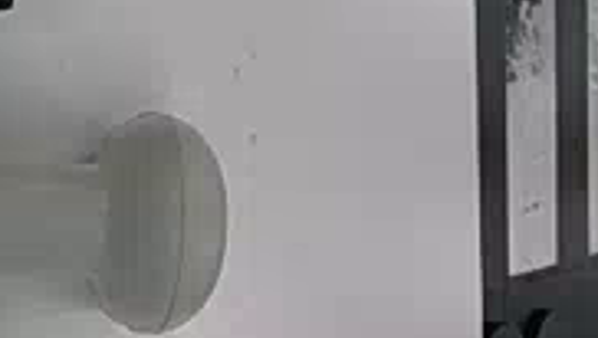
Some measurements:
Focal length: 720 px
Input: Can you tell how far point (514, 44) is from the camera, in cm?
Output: 233.0 centimetres.
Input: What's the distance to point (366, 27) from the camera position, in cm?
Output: 38.9 centimetres.
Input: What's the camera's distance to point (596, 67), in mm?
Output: 2908 millimetres.
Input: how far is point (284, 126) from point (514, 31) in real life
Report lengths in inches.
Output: 84.8 inches.
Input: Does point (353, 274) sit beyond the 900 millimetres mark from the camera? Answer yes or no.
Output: No.
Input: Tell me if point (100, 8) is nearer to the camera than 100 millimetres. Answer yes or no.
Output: No.
